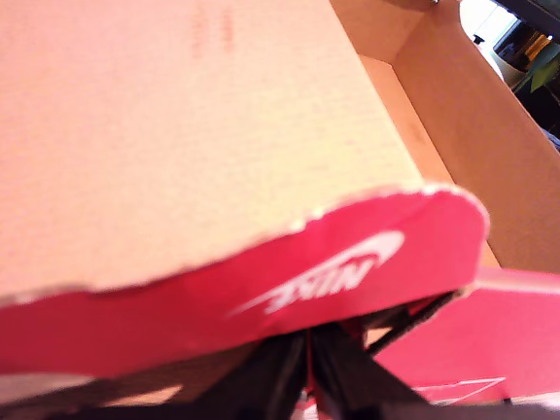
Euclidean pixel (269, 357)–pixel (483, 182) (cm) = 29.4
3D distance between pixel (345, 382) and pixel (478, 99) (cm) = 32.8
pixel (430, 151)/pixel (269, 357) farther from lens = pixel (430, 151)
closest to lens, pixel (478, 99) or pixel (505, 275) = pixel (505, 275)
